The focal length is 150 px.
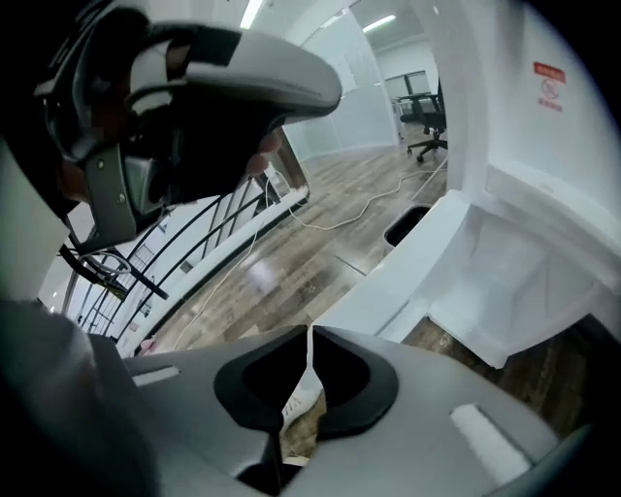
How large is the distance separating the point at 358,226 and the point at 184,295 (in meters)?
1.52

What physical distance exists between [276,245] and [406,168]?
125.7 centimetres

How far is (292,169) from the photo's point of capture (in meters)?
1.24

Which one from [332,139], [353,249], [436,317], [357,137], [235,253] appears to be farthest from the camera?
[332,139]

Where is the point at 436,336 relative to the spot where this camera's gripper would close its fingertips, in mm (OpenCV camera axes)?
(373, 193, 206)

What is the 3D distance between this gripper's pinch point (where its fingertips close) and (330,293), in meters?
0.50

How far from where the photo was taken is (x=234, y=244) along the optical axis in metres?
1.21

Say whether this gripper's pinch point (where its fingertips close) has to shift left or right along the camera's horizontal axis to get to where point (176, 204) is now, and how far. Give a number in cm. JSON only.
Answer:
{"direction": "left", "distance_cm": 9.2}

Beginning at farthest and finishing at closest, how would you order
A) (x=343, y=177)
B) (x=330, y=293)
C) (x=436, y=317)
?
(x=343, y=177) > (x=330, y=293) > (x=436, y=317)

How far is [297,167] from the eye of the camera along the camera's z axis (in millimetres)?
1255

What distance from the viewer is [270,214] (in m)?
1.26

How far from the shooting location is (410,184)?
845 millimetres

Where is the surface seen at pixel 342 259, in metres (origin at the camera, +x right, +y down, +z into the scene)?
(0.150, 0.038, 0.681)

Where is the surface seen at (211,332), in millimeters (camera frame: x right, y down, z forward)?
(-579, 473, 701)

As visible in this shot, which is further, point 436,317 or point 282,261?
point 282,261

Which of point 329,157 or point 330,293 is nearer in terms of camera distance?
point 330,293

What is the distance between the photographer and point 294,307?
61.0 centimetres

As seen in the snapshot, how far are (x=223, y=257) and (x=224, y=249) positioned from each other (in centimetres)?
10.3

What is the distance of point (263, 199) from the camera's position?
53.22 inches

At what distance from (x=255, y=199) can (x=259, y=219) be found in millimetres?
223

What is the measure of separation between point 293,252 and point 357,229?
39.3 cm

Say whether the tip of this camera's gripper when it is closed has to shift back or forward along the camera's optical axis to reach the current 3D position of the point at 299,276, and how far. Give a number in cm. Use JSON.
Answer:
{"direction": "forward", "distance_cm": 62.0}

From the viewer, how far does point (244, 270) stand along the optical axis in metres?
0.99

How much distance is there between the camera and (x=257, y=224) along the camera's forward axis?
1221 mm

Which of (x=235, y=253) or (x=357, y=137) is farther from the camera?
(x=357, y=137)

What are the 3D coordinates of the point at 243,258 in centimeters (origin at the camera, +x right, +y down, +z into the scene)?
(-53.0, 5.7, 110.4)

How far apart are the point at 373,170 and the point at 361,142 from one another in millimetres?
1429
